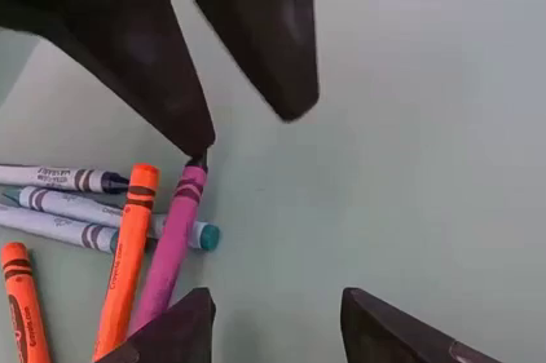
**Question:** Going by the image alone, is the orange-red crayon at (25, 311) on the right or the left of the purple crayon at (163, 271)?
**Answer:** left

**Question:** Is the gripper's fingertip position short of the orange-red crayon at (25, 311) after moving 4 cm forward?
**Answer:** no

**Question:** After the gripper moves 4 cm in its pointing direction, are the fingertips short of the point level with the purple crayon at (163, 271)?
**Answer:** no

